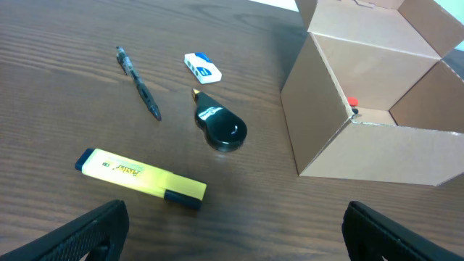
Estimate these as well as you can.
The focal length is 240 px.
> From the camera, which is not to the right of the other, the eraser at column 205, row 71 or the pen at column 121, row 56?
The pen
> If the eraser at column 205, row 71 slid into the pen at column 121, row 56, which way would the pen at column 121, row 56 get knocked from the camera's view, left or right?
Left
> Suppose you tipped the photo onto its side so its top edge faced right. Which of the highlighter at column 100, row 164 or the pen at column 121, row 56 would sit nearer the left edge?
The highlighter
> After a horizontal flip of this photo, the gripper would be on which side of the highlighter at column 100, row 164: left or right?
Left
